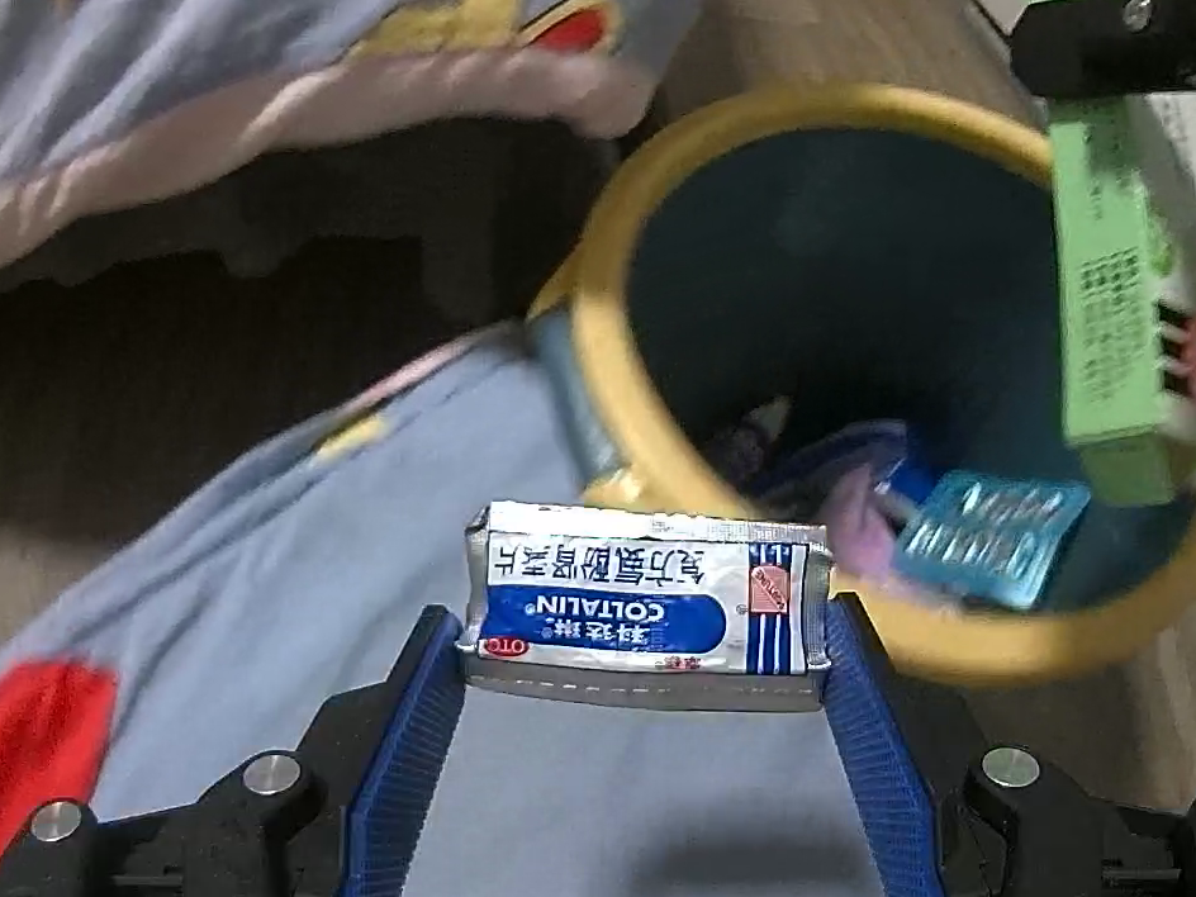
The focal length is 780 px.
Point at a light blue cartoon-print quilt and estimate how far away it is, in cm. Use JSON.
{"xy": [340, 603], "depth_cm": 21.3}
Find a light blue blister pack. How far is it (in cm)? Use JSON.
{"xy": [986, 535], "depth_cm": 34.8}
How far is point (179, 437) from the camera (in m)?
0.513
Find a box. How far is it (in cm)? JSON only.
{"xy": [1192, 298], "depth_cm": 10.1}
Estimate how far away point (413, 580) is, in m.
0.218
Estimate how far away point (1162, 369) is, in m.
0.096
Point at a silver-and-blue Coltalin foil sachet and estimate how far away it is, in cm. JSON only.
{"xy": [645, 603], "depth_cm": 11.5}
